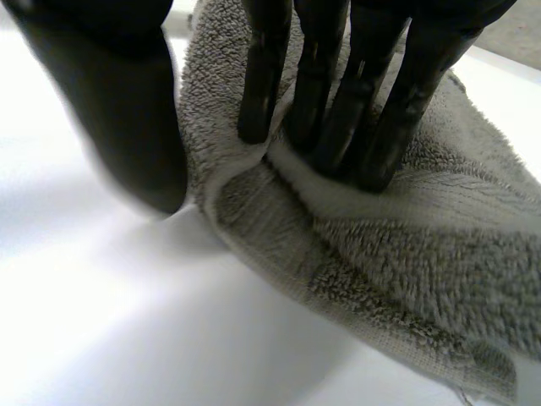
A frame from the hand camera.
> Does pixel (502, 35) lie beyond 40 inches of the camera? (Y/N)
N
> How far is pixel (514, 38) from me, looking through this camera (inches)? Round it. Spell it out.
twenty-four inches
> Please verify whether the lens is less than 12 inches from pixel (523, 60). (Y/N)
N
